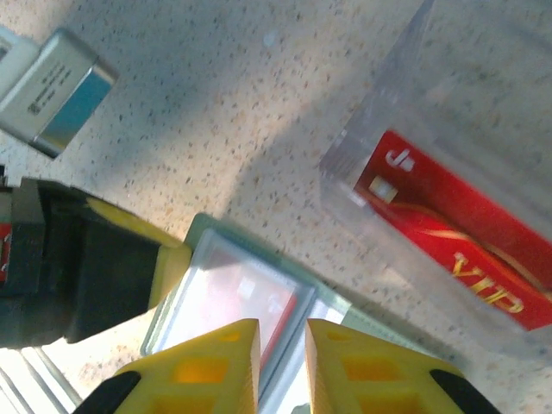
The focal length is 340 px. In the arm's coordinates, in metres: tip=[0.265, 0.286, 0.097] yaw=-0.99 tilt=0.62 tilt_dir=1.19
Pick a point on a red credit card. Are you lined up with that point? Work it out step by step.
Red credit card: at (250, 302)
Spot straight below the gripper: (345, 283)
Gap right in the picture ≈ -0.049 m
Gap up in the picture ≈ -0.011 m
Picture right, in the arm's axes = (cos(yaw), sin(yaw)) = (cos(-0.99), sin(-0.99)) = (0.549, -0.836)
Picture up, in the arm's axes = (-sin(yaw), cos(yaw)) = (0.836, 0.549)
Move = gap right * picture right + gap up * picture up = -0.049 * (0.549, -0.836) + (-0.011) * (0.836, 0.549) = (-0.036, 0.035) m
Goal = tip + move = (0.265, 0.286) + (-0.036, 0.035) = (0.229, 0.321) m
Distance to move = sqrt((-0.036)^2 + 0.035^2) = 0.050 m
Lined up (within 0.02 m)? 0.050 >= 0.02, so no
